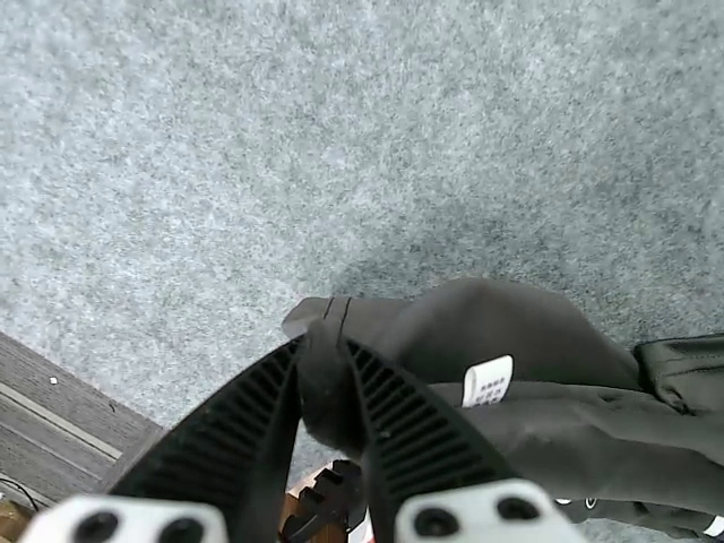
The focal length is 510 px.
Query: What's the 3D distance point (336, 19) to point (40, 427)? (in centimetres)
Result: The 3D distance between point (336, 19) and point (40, 427) comes to 170.2 centimetres.
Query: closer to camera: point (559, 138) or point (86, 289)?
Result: Between point (86, 289) and point (559, 138), the nearer to the camera turns out to be point (559, 138).
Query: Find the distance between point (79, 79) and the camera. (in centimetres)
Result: Along the camera's viewing axis, point (79, 79) is 20.7 centimetres out.
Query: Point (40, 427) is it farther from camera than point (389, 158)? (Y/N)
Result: Y
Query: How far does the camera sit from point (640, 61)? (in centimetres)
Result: Seen from the camera, point (640, 61) lies at a depth of 19.8 centimetres.
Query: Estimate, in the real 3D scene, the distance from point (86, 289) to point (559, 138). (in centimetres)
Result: Between point (86, 289) and point (559, 138), the distance is 22.0 centimetres.
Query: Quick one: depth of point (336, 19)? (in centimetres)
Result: From the lens, point (336, 19) is about 19.6 centimetres away.
